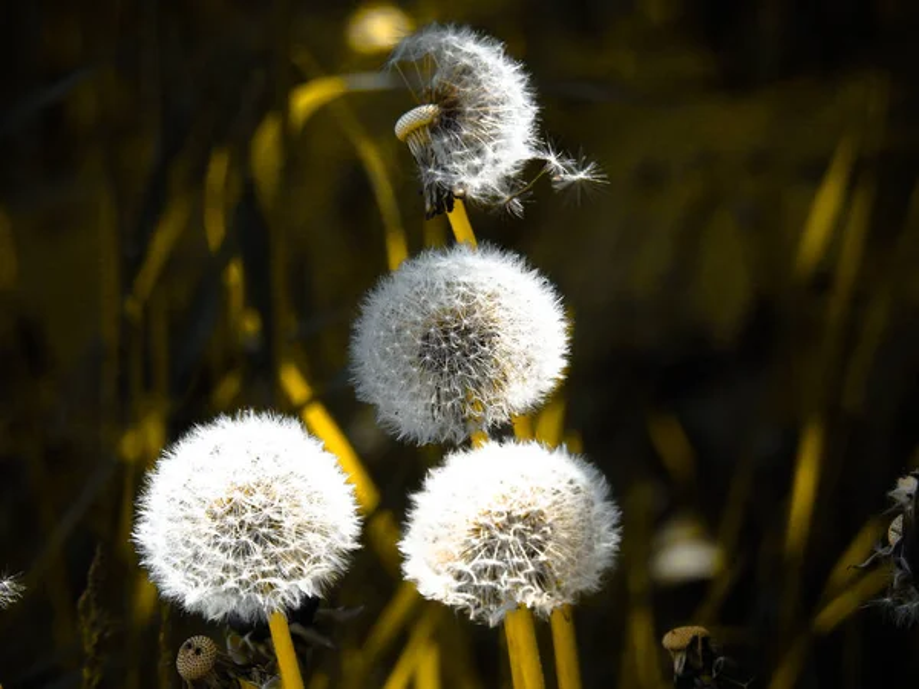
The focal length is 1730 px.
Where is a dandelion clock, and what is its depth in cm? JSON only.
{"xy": [510, 530], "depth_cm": 34.1}
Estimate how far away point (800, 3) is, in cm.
49.6
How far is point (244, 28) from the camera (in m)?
0.512
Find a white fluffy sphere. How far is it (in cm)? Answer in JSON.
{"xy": [245, 518], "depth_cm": 34.7}
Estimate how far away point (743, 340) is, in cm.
49.3
